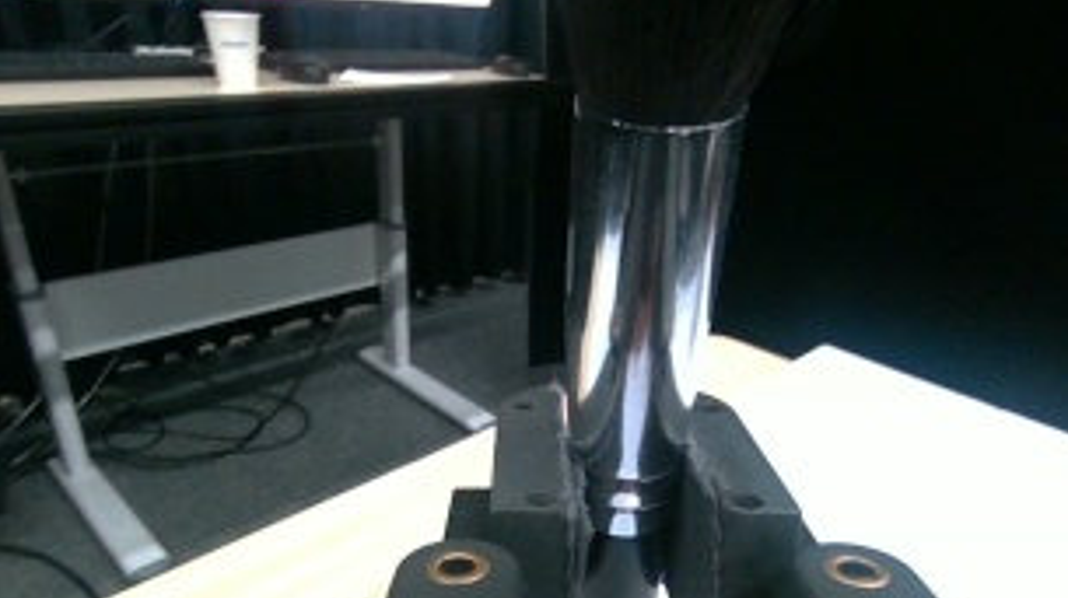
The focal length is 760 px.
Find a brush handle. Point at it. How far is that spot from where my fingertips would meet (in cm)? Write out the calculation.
Where the fingertips would meet: at (607, 452), depth ≈ 11.4 cm
Brush handle: at (653, 173), depth ≈ 6.7 cm
Forward = object depth - fingertip depth = 6.7 - 11.4 = -4.7 cm
Right of the fingertips ≈ 0.0 cm
Down from the fingertips ≈ -2.8 cm
Straight-line distance = sqrt(forward^2 + right^2 + down^2) = sqrt((-4.7)^2 + 0.0^2 + (-2.8)^2) = 5.5 cm
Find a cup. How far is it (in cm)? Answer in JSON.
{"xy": [229, 26], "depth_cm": 99.6}
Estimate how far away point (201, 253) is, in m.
1.535
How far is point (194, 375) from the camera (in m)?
1.865
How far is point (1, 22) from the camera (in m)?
1.386
